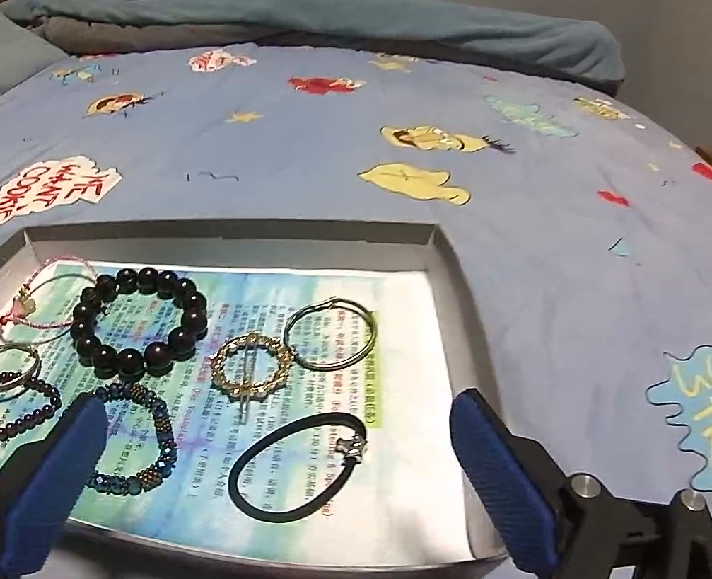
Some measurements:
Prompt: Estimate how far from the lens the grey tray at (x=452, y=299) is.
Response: 9 inches

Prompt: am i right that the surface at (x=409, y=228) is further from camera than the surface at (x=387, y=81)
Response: Nope

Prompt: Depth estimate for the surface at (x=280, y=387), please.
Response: 8 inches

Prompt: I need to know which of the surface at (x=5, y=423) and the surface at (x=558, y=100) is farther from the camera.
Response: The surface at (x=558, y=100)

